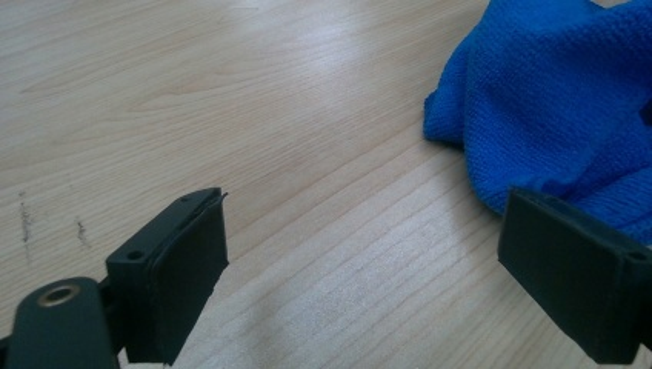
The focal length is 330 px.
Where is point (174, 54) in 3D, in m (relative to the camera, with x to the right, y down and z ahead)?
(-0.098, -0.084, 0.214)

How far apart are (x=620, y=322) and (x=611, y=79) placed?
0.109 meters

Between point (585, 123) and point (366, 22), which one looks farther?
point (366, 22)

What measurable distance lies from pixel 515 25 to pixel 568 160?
6.0cm

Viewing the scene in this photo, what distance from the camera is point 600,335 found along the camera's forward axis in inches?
2.50

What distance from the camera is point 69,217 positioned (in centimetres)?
14.9

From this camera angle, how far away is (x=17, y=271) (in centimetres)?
13.6

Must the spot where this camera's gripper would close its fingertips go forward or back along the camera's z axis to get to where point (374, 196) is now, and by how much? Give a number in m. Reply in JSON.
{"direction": "forward", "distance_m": 0.038}

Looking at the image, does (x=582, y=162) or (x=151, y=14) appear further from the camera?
(x=151, y=14)

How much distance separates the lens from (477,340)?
11.7 cm

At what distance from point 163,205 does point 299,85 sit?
0.323 feet

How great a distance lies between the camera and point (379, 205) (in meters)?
0.149

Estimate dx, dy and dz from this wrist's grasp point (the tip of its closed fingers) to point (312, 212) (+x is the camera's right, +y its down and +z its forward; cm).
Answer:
(-1.6, 0.5, 3.4)

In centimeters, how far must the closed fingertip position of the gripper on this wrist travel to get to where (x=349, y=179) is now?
4.5

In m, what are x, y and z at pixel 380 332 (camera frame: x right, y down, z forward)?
(0.019, 0.053, 0.120)

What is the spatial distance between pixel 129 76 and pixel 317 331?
0.187m

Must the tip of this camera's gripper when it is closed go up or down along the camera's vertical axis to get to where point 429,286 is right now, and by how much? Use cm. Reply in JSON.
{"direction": "down", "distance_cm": 3.2}

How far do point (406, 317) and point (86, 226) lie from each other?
0.462 ft

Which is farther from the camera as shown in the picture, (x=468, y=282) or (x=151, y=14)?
(x=151, y=14)

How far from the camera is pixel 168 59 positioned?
211 mm

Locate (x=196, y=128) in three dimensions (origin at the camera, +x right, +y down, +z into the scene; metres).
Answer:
(-0.070, -0.030, 0.178)

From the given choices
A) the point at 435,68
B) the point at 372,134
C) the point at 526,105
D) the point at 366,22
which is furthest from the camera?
the point at 366,22

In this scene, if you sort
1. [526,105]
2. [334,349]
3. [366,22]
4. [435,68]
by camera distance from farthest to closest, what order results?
[366,22] > [435,68] > [526,105] > [334,349]

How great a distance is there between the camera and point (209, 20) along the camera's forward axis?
235 mm

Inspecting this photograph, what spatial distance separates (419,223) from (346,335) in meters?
0.055

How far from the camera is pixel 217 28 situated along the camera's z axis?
0.753 ft

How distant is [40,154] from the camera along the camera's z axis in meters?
0.170
